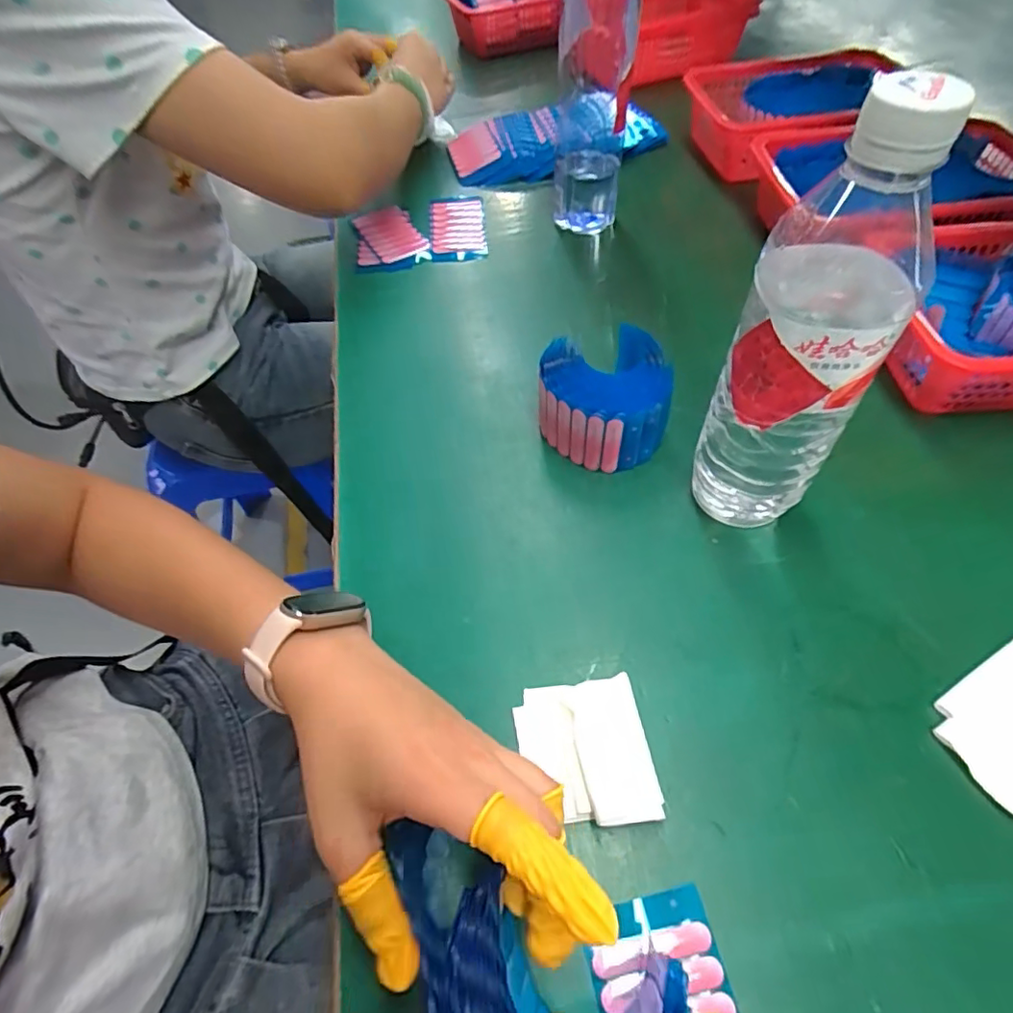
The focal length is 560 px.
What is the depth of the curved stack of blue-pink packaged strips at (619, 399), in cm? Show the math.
Opposite edges: (622, 323), (621, 471)
Physical span: about 10.1 cm
Apparent span = sqrt((622 - 621)^2 + (471 - 323)^2) = 148 px
Distance = focal length * physical span / apparent span = 560 * 10.1 / 148 = 38.2 cm
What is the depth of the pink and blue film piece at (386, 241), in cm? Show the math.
Opposite edges: (356, 240), (429, 241)
Physical span: about 7.4 cm
Apparent span = sqrt((429 - 356)^2 + (241 - 240)^2) = 73 px
Distance = focal length * physical span / apparent span = 560 * 7.4 / 73 = 56.8 cm
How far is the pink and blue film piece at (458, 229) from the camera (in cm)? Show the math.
Opposite edges: (459, 197), (459, 261)
Physical span: about 6.7 cm
Apparent span = 261 - 197 = 64 px
Distance = focal length * physical span / apparent span = 560 * 6.7 / 64 = 58.6 cm
